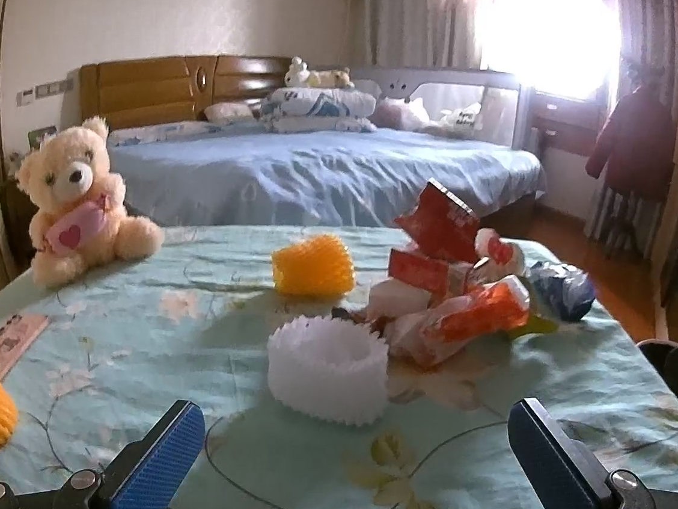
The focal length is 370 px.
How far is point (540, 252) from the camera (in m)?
0.528
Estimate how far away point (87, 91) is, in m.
1.608
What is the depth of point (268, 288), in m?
0.398
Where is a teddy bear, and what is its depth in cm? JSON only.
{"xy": [82, 227], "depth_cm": 36.6}
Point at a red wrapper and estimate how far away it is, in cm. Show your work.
Position in the image: (442, 224)
Edges: (417, 204), (477, 257)
Size in the image = sqrt((477 - 417)**2 + (257 - 204)**2) = 80 px
Physical size ~ 7.1 cm
Depth = focal length * physical size / size in the image = 370 * 7.1 / 80 = 32.8 cm
